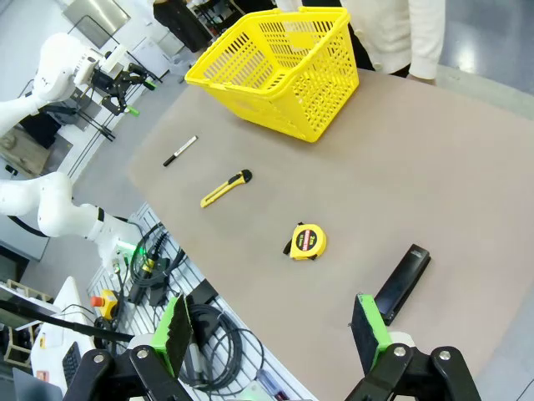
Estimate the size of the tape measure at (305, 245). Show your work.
Actual size ~ 6.4 cm
Edge pixels: (299, 259), (316, 225)
Size in pixels = sqrt((316 - 299)**2 + (259 - 225)**2) = 38 px
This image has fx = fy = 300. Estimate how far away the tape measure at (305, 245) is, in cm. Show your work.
Depth = focal length * actual size / size in pixels = 300 * 6.4 / 38 = 50.5 cm
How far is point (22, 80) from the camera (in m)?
2.829
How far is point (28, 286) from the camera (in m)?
3.703
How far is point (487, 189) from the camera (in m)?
0.391
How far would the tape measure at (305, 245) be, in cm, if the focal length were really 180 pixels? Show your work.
Depth = focal length * actual size / size in pixels = 180 * 6.4 / 38 = 30.3 cm
